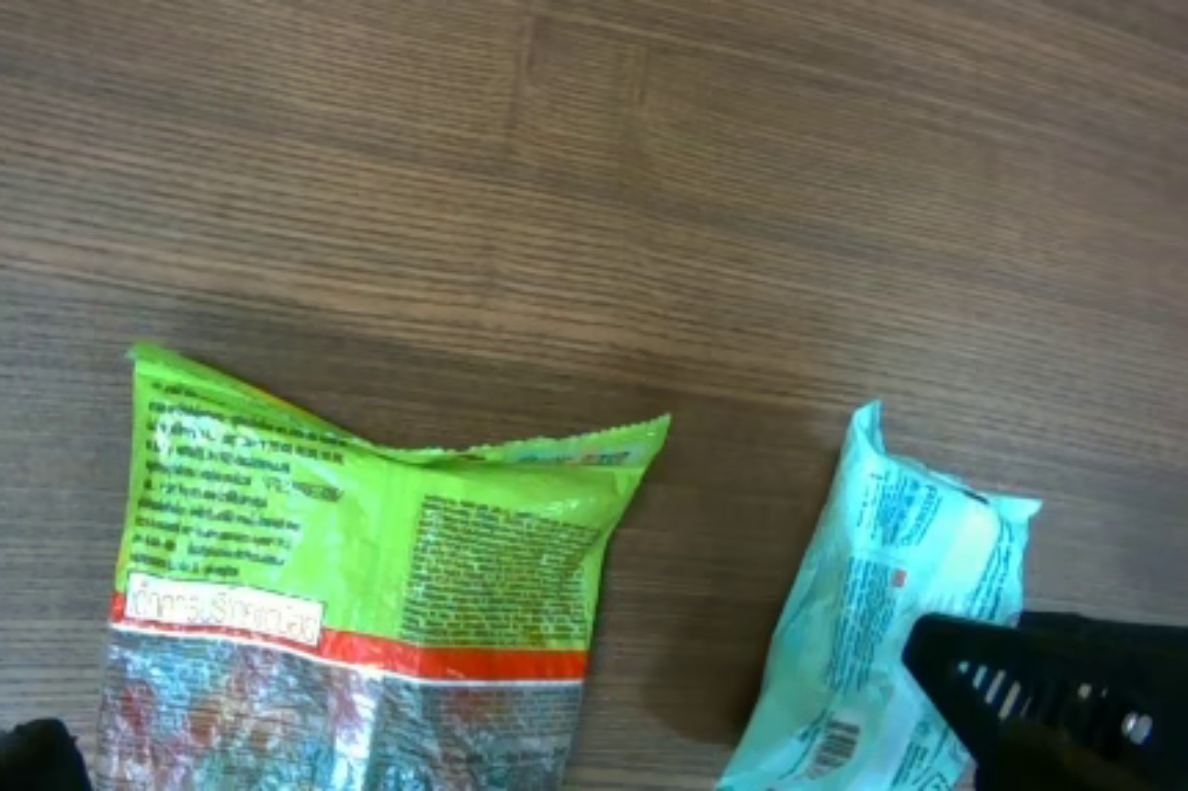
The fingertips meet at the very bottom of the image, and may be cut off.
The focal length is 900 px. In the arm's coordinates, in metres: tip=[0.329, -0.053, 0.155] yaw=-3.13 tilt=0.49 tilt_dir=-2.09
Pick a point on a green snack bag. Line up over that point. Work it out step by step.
Green snack bag: at (354, 591)
Going straight down, the gripper lands at: (389, 563)
Gap right in the image ≈ -0.009 m
Gap up in the image ≈ -0.007 m
Image right, in the arm's axes = (cos(yaw), sin(yaw)) = (cos(-3.13), sin(-3.13)) = (-1.000, -0.012)
Image up, in the arm's axes = (-sin(yaw), cos(yaw)) = (0.012, -1.000)
Move = gap right × image right + gap up × image up = -0.009 × (-1.000, -0.012) + (-0.007) × (0.012, -1.000) = (0.009, 0.007) m
Target = tip + move = (0.329, -0.053) + (0.009, 0.007) = (0.338, -0.046) m
Length of the move = √(0.009² + 0.007²) = 0.011 m
Lined up before moving (within 0.02 m)? 0.011 < 0.02, so yes
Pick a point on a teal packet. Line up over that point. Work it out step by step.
Teal packet: at (850, 742)
Going straight down, the gripper lands at: (389, 563)
Gap right in the image ≈ 0.130 m
Gap up in the image ≈ -0.055 m
Image right, in the arm's axes = (cos(yaw), sin(yaw)) = (cos(-3.13), sin(-3.13)) = (-1.000, -0.012)
Image up, in the arm's axes = (-sin(yaw), cos(yaw)) = (0.012, -1.000)
Move = gap right × image right + gap up × image up = 0.130 × (-1.000, -0.012) + (-0.055) × (0.012, -1.000) = (-0.131, 0.053) m
Target = tip + move = (0.329, -0.053) + (-0.131, 0.053) = (0.198, 0.000) m
Length of the move = √((-0.131)² + 0.053²) = 0.141 m
Lined up before moving (within 0.02 m)? 0.141 ≥ 0.02, so no
